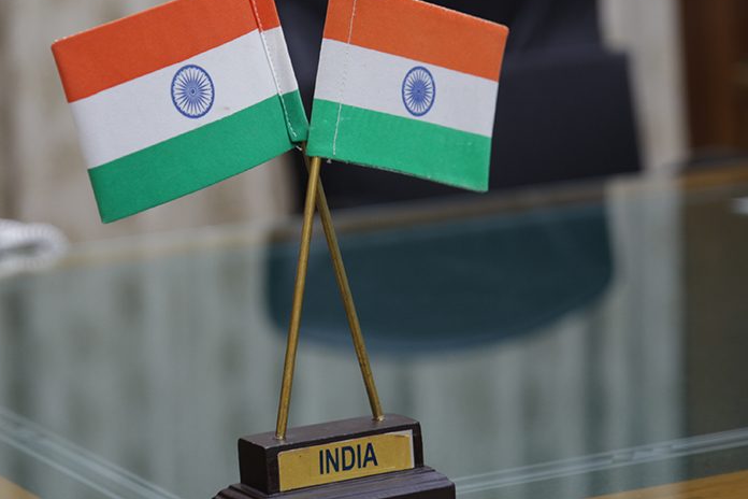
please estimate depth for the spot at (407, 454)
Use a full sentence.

The spot at (407, 454) appears at a camera distance of 85.4 centimetres.

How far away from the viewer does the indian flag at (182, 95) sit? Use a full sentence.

The range from the camera to the indian flag at (182, 95) is 85.4 centimetres.

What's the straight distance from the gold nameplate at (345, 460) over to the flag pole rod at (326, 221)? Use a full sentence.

The direct distance between the gold nameplate at (345, 460) and the flag pole rod at (326, 221) works out to 9.1 centimetres.

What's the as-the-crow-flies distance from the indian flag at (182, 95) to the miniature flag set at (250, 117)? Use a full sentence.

The distance separating the indian flag at (182, 95) and the miniature flag set at (250, 117) is roughly 2.7 centimetres.

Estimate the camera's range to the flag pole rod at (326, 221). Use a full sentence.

The distance between the lens and the flag pole rod at (326, 221) is 87.1 centimetres.

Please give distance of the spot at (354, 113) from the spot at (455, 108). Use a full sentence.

The spot at (354, 113) and the spot at (455, 108) are 4.3 centimetres apart.

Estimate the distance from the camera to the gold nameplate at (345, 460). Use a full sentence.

The distance from the camera to the gold nameplate at (345, 460) comes out to 84.3 centimetres.

